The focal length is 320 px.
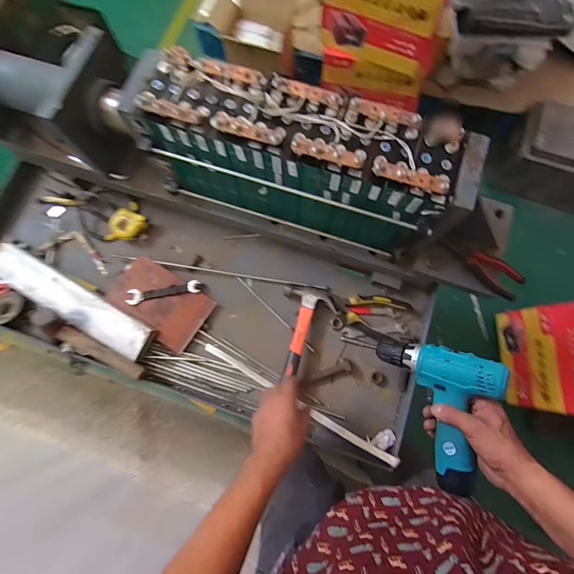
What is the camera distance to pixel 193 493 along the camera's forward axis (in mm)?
1065

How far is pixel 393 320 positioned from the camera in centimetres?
71.4

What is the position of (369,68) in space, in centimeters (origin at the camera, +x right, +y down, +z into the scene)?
(28.5, -75.7, 110.4)

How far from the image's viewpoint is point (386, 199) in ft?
1.588

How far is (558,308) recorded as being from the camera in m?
1.080

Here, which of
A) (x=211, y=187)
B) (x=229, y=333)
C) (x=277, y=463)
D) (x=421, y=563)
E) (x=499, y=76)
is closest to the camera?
(x=421, y=563)

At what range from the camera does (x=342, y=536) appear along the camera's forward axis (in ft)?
1.049

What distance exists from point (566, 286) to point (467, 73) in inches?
43.67

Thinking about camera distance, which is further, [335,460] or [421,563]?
[335,460]

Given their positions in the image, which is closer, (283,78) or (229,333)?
(283,78)

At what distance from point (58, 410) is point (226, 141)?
4.200 feet

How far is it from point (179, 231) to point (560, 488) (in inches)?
31.06

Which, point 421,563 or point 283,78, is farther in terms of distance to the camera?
point 283,78

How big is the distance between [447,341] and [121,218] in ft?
4.349

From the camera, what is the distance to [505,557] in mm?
238

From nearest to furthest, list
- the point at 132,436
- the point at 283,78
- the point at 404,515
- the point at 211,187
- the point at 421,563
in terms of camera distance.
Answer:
the point at 421,563 → the point at 404,515 → the point at 283,78 → the point at 211,187 → the point at 132,436

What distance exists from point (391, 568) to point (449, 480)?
253mm

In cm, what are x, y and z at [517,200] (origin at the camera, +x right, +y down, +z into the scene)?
(107.2, -40.1, 148.5)

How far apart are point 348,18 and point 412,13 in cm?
20.0

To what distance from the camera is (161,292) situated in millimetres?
708

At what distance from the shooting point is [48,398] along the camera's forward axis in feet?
4.086

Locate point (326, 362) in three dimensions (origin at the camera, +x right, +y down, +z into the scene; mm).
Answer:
(88, 165, 699)

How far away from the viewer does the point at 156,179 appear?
28.33 inches
